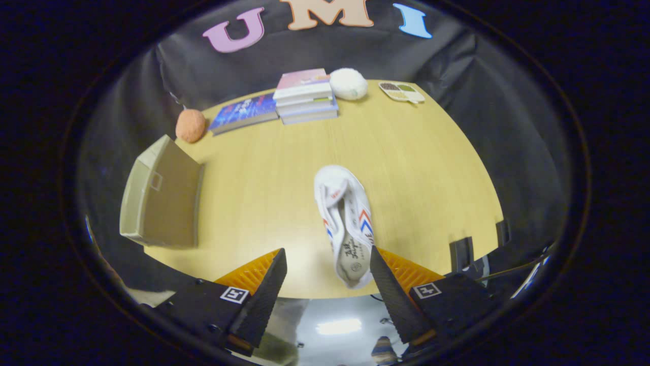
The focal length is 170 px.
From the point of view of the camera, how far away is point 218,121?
0.449m

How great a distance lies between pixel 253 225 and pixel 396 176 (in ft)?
1.051

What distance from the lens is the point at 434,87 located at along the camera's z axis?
60.1 cm

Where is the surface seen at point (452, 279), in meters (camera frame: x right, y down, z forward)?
(0.073, 0.062, 0.064)

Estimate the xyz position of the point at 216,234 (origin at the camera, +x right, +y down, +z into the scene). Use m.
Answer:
(-0.243, 0.111, 0.288)

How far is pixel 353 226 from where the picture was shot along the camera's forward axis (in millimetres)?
253

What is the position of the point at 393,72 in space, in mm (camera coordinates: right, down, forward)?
(321, -663, 578)

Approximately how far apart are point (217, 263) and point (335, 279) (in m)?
0.243

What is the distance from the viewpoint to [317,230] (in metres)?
0.292

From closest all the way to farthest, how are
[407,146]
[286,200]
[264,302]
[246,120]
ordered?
[264,302] < [286,200] < [407,146] < [246,120]

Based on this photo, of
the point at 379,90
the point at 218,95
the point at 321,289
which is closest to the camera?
the point at 321,289

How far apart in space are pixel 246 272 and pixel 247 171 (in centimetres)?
32.8

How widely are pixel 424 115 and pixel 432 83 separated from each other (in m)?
0.445

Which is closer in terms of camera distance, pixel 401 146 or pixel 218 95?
pixel 401 146

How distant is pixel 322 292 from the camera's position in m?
0.233

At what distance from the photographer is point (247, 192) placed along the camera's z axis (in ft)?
1.104

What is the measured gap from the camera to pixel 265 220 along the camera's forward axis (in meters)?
0.303

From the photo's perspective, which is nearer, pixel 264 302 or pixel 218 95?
pixel 264 302

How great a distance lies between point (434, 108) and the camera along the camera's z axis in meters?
0.479

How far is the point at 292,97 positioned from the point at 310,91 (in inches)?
2.11

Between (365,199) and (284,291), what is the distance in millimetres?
239

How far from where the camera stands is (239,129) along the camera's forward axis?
0.460 metres
